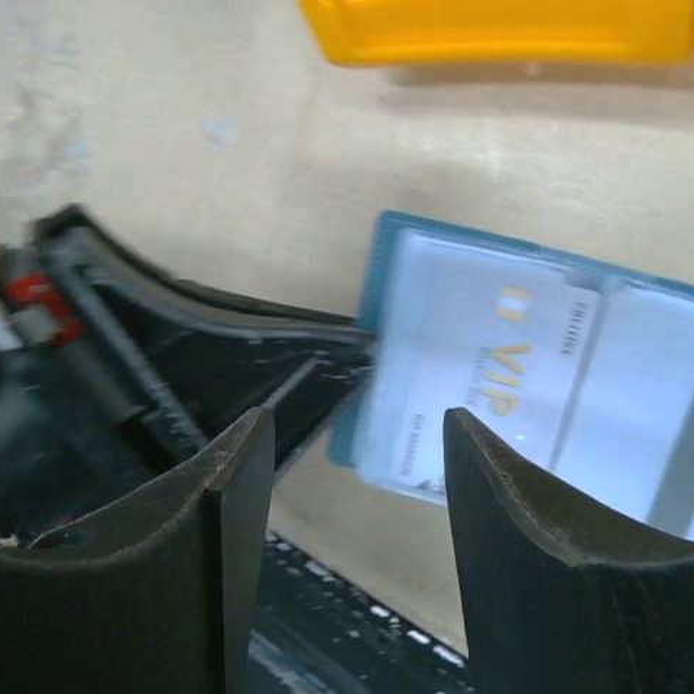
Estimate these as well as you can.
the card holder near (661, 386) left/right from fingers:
9.6 centimetres to the right
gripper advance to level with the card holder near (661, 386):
3.6 centimetres
